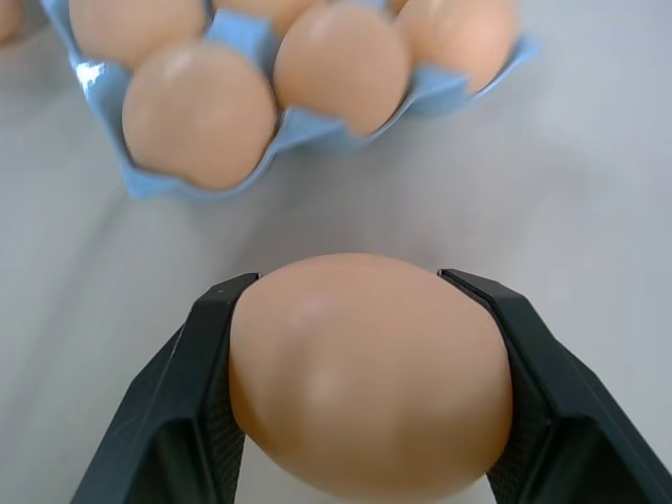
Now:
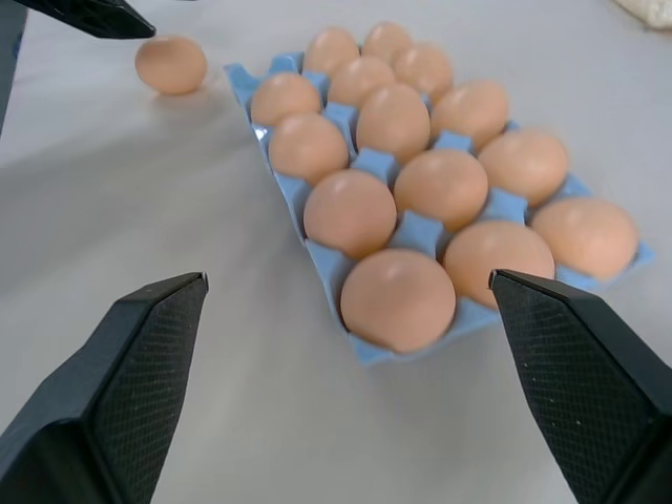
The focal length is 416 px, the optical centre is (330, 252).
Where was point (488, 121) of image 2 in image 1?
out of view
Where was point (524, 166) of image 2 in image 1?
out of view
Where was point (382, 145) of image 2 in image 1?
out of view
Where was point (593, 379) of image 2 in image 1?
on the gripper
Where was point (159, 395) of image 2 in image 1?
on the gripper
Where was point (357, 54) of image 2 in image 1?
out of view
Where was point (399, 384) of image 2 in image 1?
[222, 231]
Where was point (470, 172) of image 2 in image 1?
out of view
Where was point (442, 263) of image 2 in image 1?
[275, 77]
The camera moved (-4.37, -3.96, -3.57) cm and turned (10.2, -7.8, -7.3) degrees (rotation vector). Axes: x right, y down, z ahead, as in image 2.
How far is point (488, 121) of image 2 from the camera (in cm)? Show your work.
In image 1: out of view, so can't triangulate
Estimated depth ≈ 23.6 cm
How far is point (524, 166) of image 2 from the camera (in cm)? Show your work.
In image 1: out of view, so can't triangulate
Estimated depth ≈ 20.8 cm
